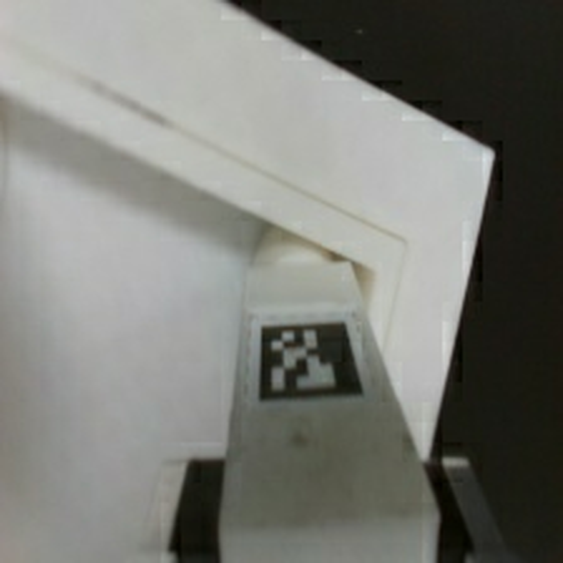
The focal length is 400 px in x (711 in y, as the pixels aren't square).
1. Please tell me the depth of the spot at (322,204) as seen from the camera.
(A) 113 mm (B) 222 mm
A
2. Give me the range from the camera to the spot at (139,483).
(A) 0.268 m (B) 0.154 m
B
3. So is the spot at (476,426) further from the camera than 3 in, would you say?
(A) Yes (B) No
A
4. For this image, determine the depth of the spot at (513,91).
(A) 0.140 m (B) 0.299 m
A
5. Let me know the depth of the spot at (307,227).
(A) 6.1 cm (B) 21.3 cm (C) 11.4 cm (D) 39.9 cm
C
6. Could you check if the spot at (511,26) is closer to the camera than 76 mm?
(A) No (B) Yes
A
